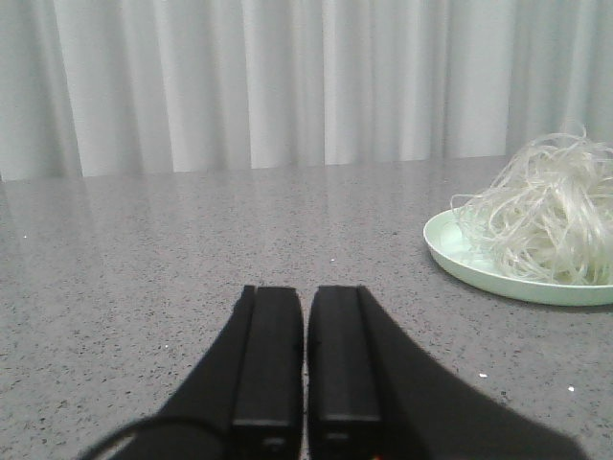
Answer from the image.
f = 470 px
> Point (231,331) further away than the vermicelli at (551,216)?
no
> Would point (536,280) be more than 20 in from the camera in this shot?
no
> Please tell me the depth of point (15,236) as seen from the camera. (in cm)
Point (15,236) sits about 53.4 cm away.
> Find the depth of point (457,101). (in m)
Depth: 0.802 m.
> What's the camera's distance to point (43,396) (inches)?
About 10.4 in from the camera.
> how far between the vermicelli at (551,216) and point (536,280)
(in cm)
Close to 4.7 cm.
